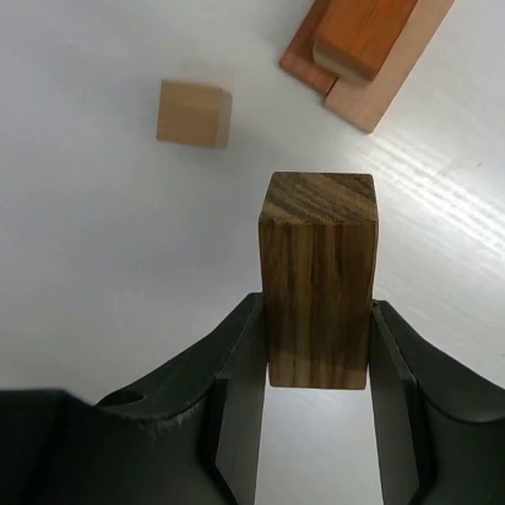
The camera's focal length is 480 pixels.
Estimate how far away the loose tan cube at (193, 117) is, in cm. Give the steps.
Real size ≈ 3.0 cm
Opposite edges: (190, 144), (198, 82)
Size in the image = √((198 - 190)² + (144 - 82)²) = 63 px
Distance = focal length · real size / size in the image = 480 · 3.0 / 63 = 22.9 cm
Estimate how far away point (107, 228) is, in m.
0.272
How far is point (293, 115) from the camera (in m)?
0.262
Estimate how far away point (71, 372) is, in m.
0.286
